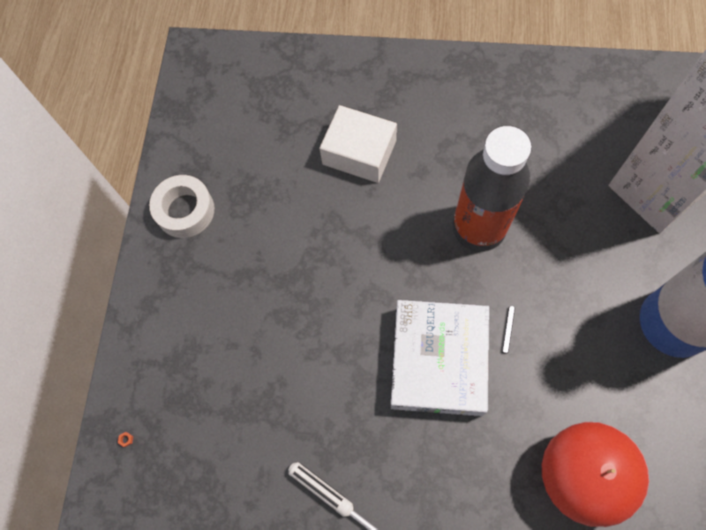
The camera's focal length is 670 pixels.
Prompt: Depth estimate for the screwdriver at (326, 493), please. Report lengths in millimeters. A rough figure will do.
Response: Approximately 506 millimetres.

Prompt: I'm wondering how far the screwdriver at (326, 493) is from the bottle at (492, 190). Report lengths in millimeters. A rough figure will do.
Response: Approximately 258 millimetres.

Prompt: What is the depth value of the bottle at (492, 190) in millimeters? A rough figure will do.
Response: Approximately 476 millimetres.

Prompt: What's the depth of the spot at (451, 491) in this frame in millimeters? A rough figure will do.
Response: Approximately 513 millimetres.

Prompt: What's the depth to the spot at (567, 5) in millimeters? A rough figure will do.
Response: Approximately 1729 millimetres.

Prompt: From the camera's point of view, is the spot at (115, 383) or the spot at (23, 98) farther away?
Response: The spot at (23, 98).

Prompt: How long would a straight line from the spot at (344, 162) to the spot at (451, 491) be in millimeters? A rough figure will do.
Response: Approximately 289 millimetres.

